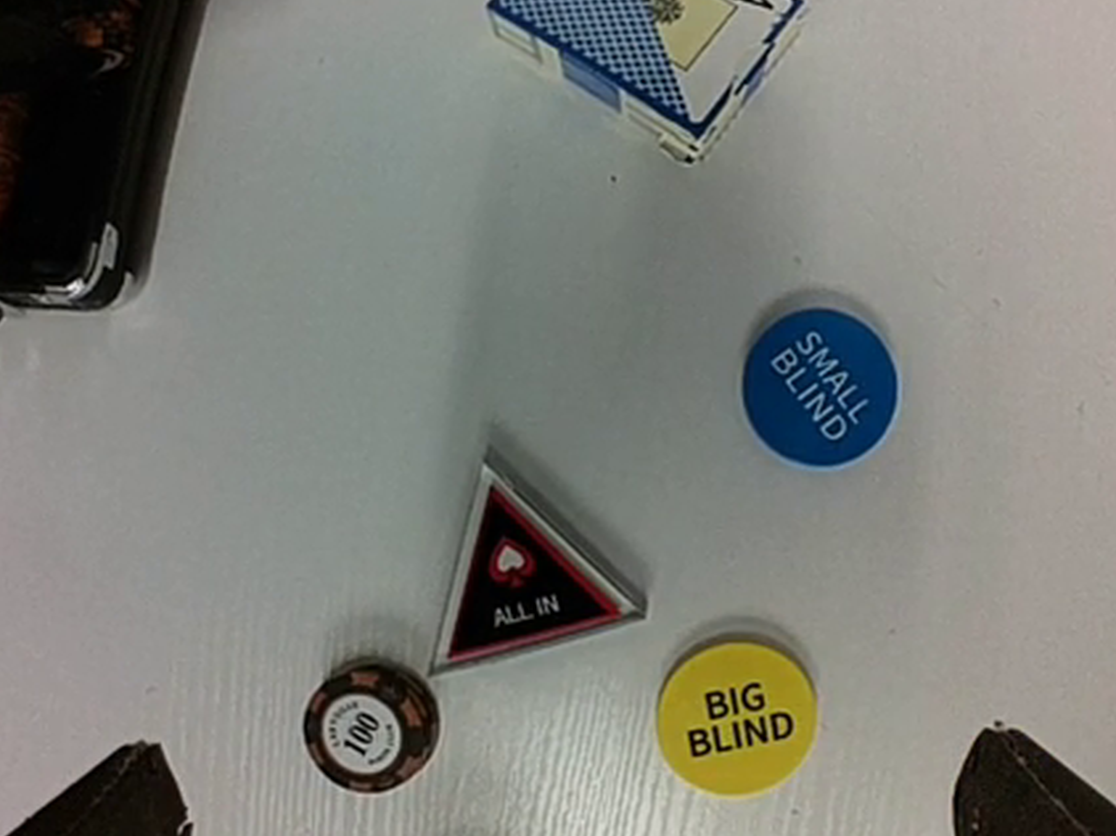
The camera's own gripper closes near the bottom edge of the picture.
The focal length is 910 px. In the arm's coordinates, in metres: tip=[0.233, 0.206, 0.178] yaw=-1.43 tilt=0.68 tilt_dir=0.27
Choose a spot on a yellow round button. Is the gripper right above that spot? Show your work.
Yellow round button: at (736, 715)
Spot straight below the gripper: (625, 638)
Offset right in the picture ≈ 0.035 m
Offset up in the picture ≈ -0.025 m
Picture right, in the arm's axes = (cos(yaw), sin(yaw)) = (cos(-1.43), sin(-1.43)) = (0.140, -0.990)
Picture up, in the arm's axes = (-sin(yaw), cos(yaw)) = (0.990, 0.140)
Move = offset right · picture right + offset up · picture up = 0.035 · (0.140, -0.990) + (-0.025) · (0.990, 0.140) = (-0.020, -0.038) m
New position = tip + move = (0.233, 0.206) + (-0.020, -0.038) = (0.213, 0.168) m
Length of the move = √((-0.020)² + (-0.038)²) = 0.043 m
Lined up (within 0.02 m)? 0.043 ≥ 0.02, so no
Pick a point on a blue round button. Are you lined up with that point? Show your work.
Blue round button: at (821, 384)
Spot straight below the gripper: (625, 638)
Offset right in the picture ≈ 0.064 m
Offset up in the picture ≈ 0.078 m
Picture right, in the arm's axes = (cos(yaw), sin(yaw)) = (cos(-1.43), sin(-1.43)) = (0.140, -0.990)
Picture up, in the arm's axes = (-sin(yaw), cos(yaw)) = (0.990, 0.140)
Move = offset right · picture right + offset up · picture up = 0.064 · (0.140, -0.990) + 0.078 · (0.990, 0.140) = (0.086, -0.052) m
New position = tip + move = (0.233, 0.206) + (0.086, -0.052) = (0.319, 0.154) m
Length of the move = √(0.086² + (-0.052)²) = 0.100 m
Lined up (within 0.02 m)? 0.100 ≥ 0.02, so no
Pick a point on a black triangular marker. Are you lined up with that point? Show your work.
Black triangular marker: at (530, 583)
Spot straight below the gripper: (625, 638)
Offset right in the picture ≈ -0.029 m
Offset up in the picture ≈ 0.018 m
Picture right, in the arm's axes = (cos(yaw), sin(yaw)) = (cos(-1.43), sin(-1.43)) = (0.140, -0.990)
Picture up, in the arm's axes = (-sin(yaw), cos(yaw)) = (0.990, 0.140)
Move = offset right · picture right + offset up · picture up = -0.029 · (0.140, -0.990) + 0.018 · (0.990, 0.140) = (0.014, 0.031) m
New position = tip + move = (0.233, 0.206) + (0.014, 0.031) = (0.247, 0.237) m
Length of the move = √(0.014² + 0.031²) = 0.034 m
Lined up (within 0.02 m)? 0.034 ≥ 0.02, so no
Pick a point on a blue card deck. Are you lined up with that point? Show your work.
Blue card deck: at (643, 19)
Spot straight below the gripper: (625, 638)
Offset right in the picture ≈ 0.012 m
Offset up in the picture ≈ 0.201 m
Picture right, in the arm's axes = (cos(yaw), sin(yaw)) = (cos(-1.43), sin(-1.43)) = (0.140, -0.990)
Picture up, in the arm's axes = (-sin(yaw), cos(yaw)) = (0.990, 0.140)
Move = offset right · picture right + offset up · picture up = 0.012 · (0.140, -0.990) + 0.201 · (0.990, 0.140) = (0.201, 0.016) m
New position = tip + move = (0.233, 0.206) + (0.201, 0.016) = (0.434, 0.222) m
Length of the move = √(0.201² + 0.016²) = 0.202 m
Lined up (within 0.02 m)? 0.202 ≥ 0.02, so no
